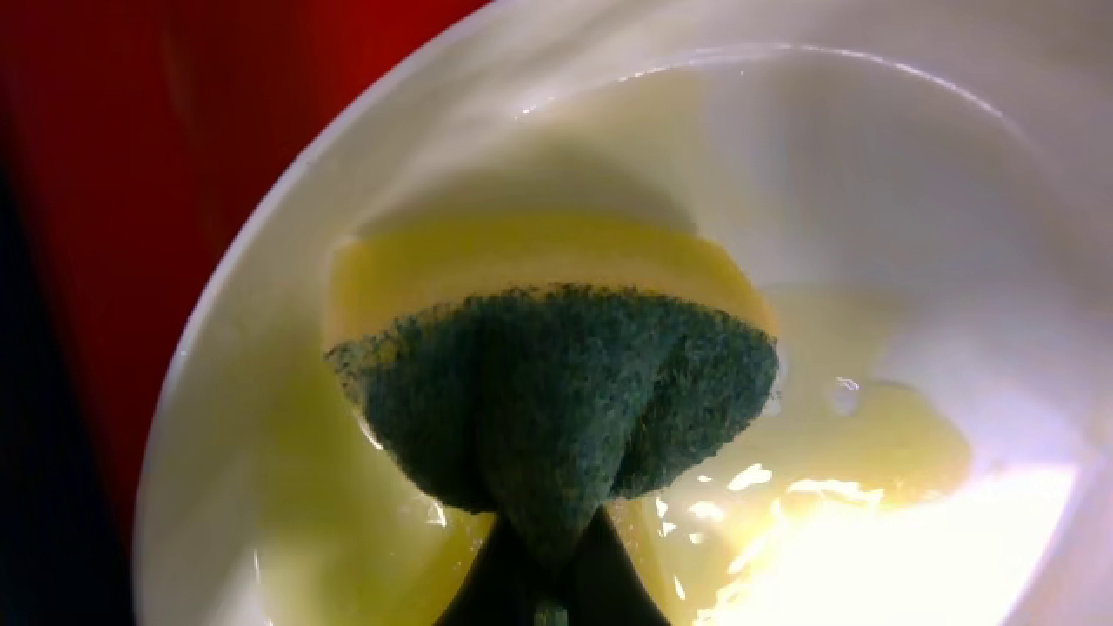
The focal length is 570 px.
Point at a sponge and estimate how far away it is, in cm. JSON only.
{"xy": [550, 357], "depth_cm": 6.9}
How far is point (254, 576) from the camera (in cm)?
8.8
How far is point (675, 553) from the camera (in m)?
0.11
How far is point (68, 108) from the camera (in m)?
0.07
